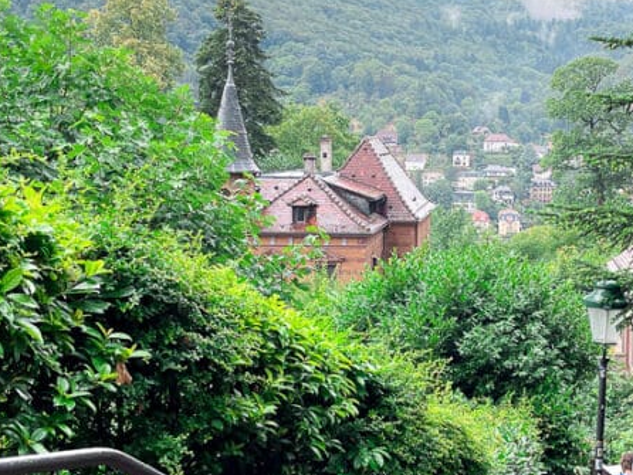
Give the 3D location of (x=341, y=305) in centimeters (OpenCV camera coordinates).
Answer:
(41, 104, 1513)

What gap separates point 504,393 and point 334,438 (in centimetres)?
851

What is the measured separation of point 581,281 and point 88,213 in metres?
5.36

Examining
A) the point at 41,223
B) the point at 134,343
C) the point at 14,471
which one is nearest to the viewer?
the point at 14,471

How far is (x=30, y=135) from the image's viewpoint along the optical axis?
774 cm

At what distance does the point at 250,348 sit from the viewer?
5.11 metres

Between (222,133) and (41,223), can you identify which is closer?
(41,223)

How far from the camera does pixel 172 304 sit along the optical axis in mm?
4911

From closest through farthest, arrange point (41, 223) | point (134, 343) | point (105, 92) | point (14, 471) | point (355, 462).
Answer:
point (14, 471), point (41, 223), point (134, 343), point (355, 462), point (105, 92)

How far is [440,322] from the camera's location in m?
14.0

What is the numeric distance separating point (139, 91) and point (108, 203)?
2.53 m

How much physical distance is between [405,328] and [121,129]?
6719mm

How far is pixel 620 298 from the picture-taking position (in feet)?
30.0

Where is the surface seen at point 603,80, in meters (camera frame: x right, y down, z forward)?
(16.24, -8.98, 53.60)

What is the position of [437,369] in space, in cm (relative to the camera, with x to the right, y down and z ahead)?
(140, 153, 1122)

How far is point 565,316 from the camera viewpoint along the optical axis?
583 inches

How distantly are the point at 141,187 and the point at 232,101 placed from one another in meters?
37.8

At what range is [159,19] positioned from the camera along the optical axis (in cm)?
6465

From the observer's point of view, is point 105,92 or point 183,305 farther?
point 105,92

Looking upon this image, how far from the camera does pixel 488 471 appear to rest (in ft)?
28.0

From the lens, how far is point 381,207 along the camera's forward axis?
56.4 metres

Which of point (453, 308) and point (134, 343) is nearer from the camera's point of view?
point (134, 343)

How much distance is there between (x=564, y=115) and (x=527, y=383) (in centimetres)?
3634
